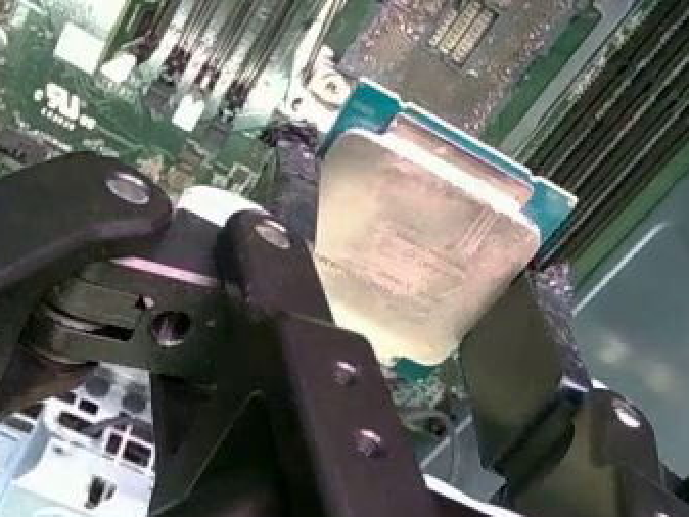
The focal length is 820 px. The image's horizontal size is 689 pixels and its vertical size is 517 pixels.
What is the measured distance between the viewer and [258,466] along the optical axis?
8.0 centimetres

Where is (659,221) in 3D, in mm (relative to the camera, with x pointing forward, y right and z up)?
(271, 105, 12)

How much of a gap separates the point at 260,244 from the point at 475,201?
0.159ft

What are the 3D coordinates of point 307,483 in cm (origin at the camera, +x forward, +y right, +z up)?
(7.2, -0.3, -2.0)

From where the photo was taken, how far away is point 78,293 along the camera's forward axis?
9.7 cm

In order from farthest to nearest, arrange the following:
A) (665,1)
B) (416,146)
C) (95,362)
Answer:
(665,1), (416,146), (95,362)

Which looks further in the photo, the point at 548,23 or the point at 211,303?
the point at 548,23

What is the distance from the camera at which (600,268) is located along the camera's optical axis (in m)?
0.286

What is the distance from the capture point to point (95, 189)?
10.1 centimetres

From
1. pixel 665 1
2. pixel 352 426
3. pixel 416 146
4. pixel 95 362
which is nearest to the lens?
pixel 352 426

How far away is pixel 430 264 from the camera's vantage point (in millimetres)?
149

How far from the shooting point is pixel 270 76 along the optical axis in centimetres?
25.5

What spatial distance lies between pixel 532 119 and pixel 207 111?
0.332 feet

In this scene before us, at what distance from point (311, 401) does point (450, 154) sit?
73mm

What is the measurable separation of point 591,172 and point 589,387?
6.08 inches

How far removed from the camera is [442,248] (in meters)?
0.147

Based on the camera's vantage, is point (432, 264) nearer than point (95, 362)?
No

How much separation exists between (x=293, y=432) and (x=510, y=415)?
6.7cm

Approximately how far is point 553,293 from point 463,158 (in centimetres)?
3.0

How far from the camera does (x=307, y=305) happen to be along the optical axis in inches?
3.89

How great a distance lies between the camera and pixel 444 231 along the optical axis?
14.5cm

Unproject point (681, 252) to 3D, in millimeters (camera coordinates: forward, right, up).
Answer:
(253, 105, 2)
